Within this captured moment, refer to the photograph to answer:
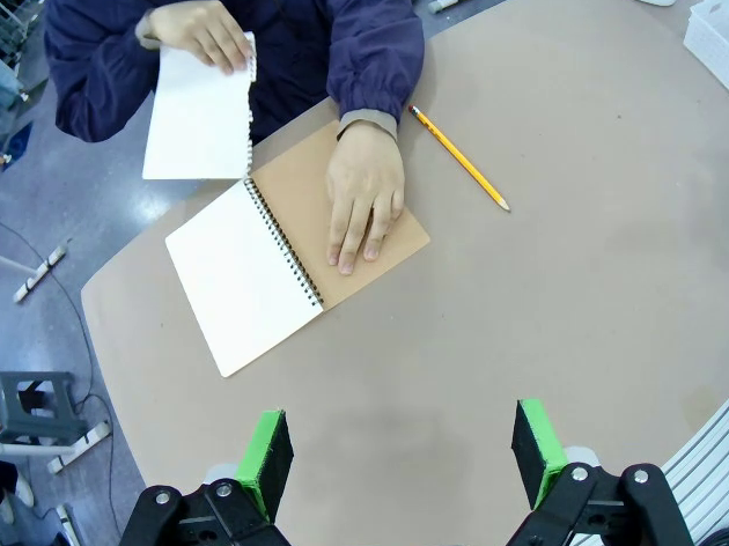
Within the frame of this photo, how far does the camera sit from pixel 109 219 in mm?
1666

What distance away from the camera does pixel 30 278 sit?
65.68 inches

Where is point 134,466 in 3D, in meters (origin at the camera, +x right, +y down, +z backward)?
(-0.890, 0.747, -1.331)

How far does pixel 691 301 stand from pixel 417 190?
1.109ft

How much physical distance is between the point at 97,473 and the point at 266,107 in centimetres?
165.3

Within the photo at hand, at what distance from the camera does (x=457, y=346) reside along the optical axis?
406mm

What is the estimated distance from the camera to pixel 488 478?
364 millimetres

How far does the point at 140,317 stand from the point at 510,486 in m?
0.485

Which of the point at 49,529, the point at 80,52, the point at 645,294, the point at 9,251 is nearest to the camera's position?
the point at 645,294

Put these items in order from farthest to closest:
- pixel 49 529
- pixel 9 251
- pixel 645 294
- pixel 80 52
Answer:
pixel 9 251, pixel 49 529, pixel 80 52, pixel 645 294

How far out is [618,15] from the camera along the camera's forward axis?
472 millimetres

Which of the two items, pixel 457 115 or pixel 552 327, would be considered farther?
pixel 457 115

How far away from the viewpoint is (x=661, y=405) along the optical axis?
34.0cm

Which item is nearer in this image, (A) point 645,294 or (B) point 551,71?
(A) point 645,294

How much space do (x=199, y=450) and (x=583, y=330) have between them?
0.443 meters

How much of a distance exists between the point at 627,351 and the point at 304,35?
1.874 feet

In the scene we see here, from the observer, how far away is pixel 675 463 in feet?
1.044

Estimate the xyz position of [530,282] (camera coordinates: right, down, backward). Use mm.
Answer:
(170, 10, -407)

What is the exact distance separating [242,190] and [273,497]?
45.1 cm

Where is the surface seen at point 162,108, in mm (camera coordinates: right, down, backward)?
(-245, -201, -442)

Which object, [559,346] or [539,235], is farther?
[539,235]

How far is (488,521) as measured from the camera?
350 millimetres

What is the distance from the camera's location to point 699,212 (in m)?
0.379
